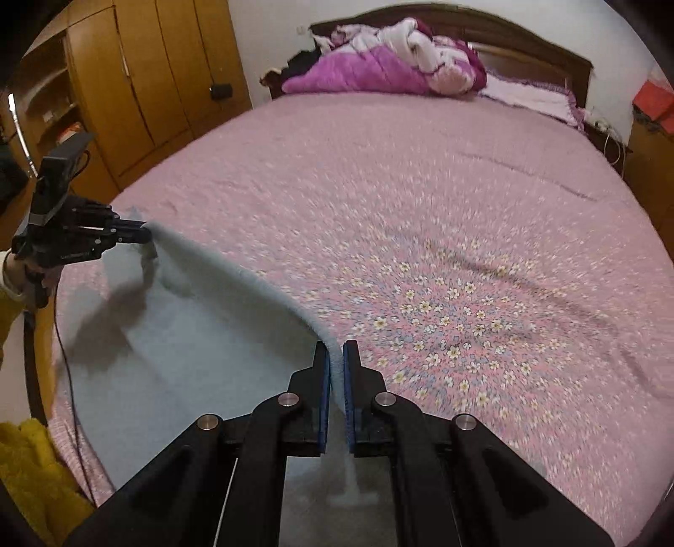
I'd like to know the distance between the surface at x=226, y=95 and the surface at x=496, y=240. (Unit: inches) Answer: 99 inches
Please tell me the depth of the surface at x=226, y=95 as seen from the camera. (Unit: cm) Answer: 175 centimeters
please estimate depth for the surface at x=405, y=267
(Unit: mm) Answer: 248 millimeters
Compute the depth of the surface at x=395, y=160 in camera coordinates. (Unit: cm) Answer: 41 centimeters
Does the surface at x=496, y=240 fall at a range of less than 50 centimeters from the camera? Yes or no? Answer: yes
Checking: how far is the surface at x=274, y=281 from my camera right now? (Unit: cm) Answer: 26 centimeters
